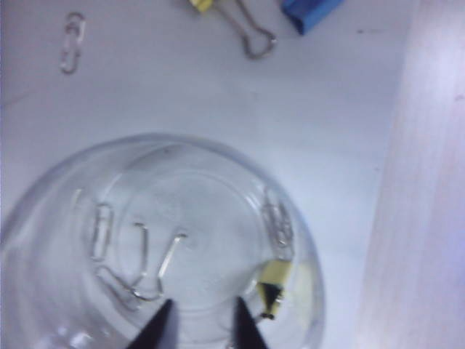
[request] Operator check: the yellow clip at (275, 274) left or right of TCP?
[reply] right
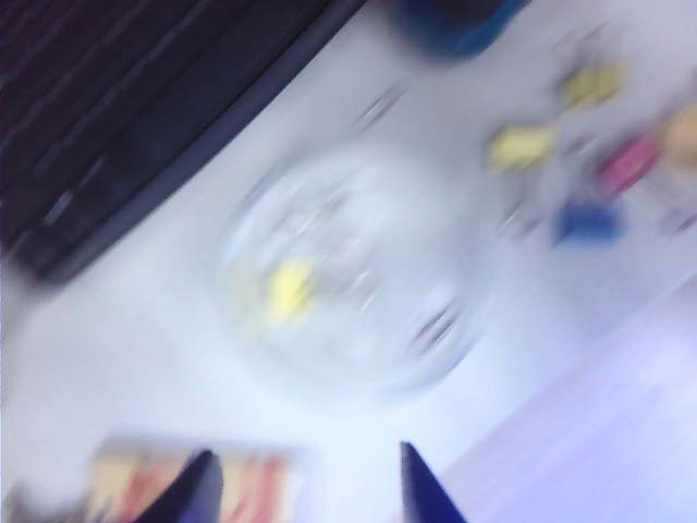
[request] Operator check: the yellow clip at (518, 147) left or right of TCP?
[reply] right
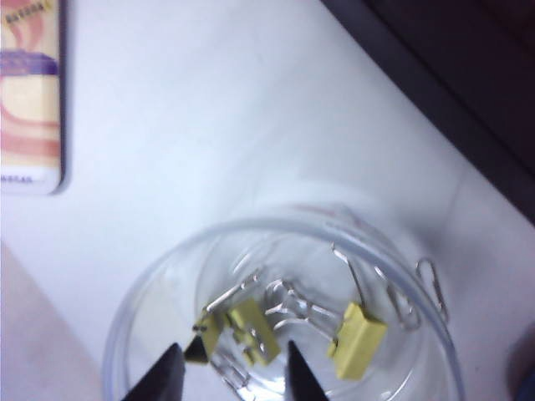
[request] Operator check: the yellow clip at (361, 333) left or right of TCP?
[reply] right
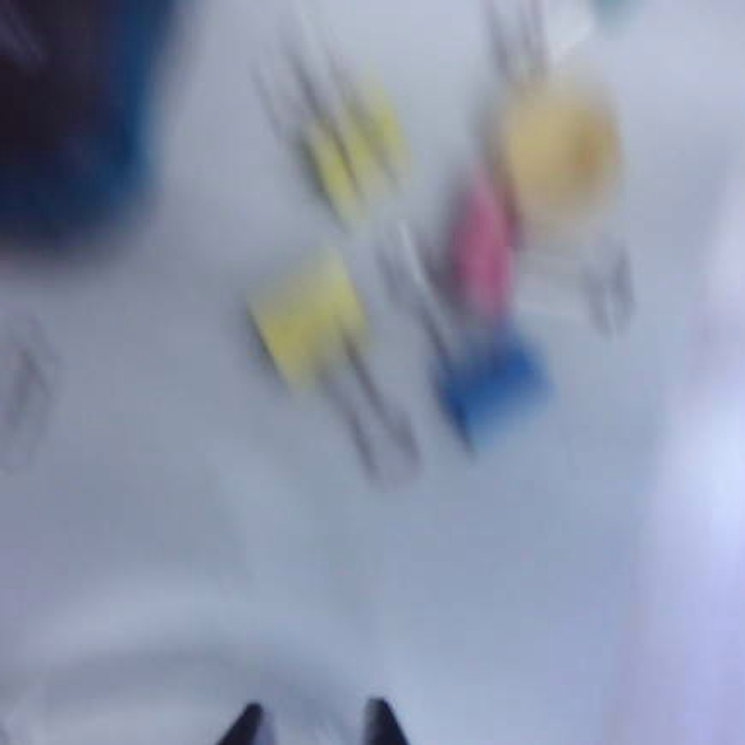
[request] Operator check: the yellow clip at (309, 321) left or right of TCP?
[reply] left
